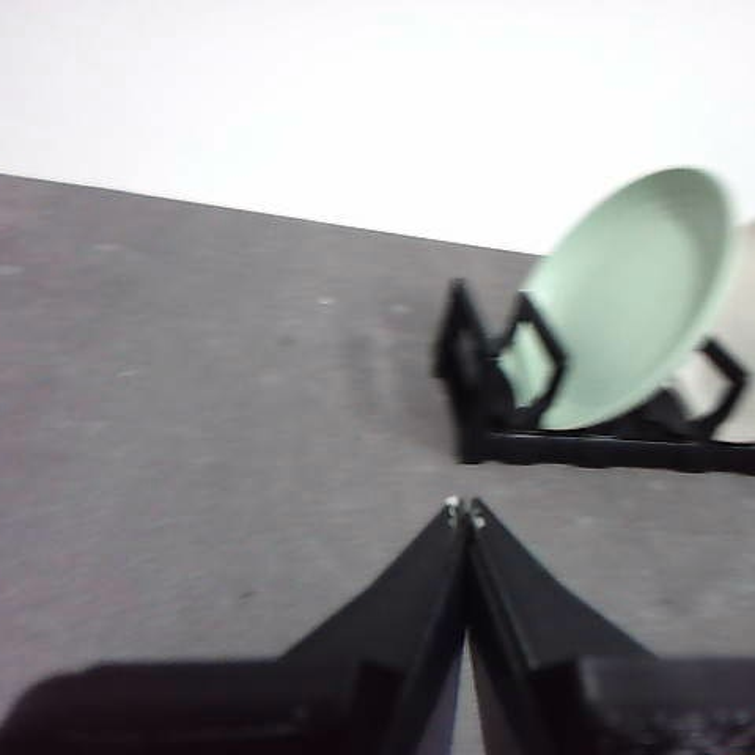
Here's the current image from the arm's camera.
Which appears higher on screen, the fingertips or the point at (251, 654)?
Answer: In the photo, the fingertips appear higher than the point at (251, 654).
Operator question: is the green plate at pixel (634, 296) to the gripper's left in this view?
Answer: Nope.
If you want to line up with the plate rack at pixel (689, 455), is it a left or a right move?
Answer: Right, I think.
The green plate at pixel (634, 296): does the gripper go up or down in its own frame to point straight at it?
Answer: Move down.
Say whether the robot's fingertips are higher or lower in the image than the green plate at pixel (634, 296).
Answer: In the image, the robot's fingertips appear lower than the green plate at pixel (634, 296).
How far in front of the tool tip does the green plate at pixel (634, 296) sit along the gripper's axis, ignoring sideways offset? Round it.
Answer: Roughly 36 cm ahead of the tips.
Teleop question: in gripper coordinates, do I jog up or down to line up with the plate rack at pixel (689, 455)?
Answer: You'd move down.
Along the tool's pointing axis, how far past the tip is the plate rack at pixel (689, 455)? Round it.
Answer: About 33 cm along the axis.
